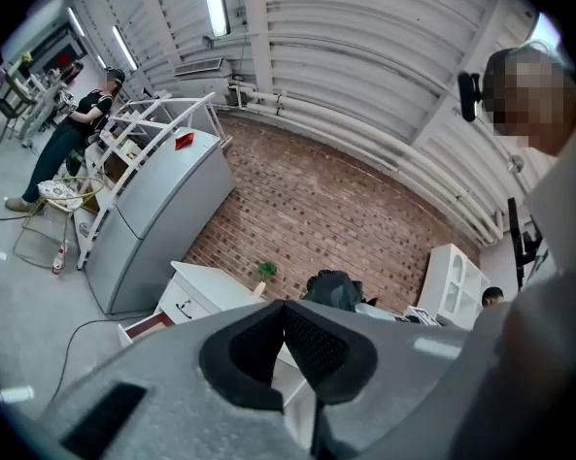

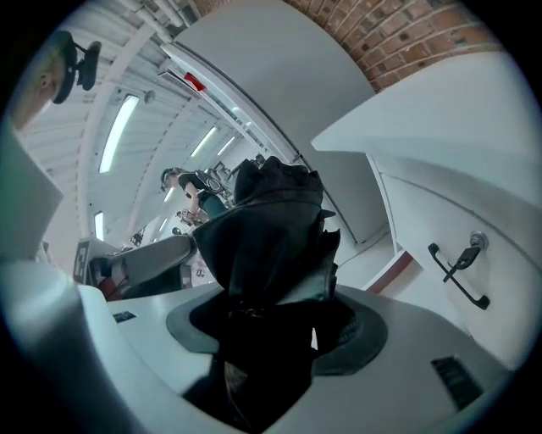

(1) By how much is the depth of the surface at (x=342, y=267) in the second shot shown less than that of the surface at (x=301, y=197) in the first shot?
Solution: 2 feet
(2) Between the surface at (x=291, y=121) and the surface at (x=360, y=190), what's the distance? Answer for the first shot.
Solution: 4 feet
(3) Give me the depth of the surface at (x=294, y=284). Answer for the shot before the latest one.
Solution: 4 feet
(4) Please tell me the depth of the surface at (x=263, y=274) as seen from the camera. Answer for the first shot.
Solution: 4 feet
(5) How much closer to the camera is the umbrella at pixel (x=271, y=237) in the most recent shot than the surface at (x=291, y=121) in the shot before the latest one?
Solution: 5 feet
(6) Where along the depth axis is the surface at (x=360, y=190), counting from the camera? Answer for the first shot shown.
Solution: 5 feet
